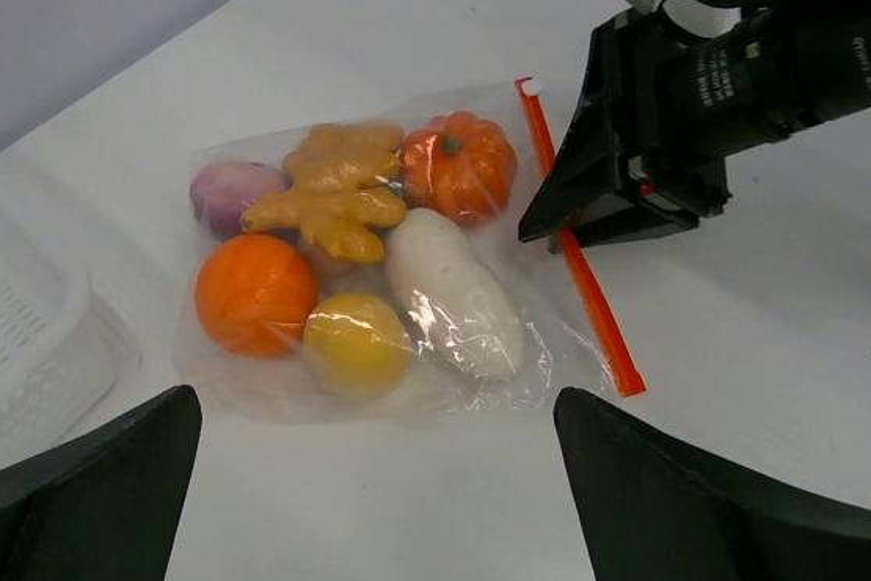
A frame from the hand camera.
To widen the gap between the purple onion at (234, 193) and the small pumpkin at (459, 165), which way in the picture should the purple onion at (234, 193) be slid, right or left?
left
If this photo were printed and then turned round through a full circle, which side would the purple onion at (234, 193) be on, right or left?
left
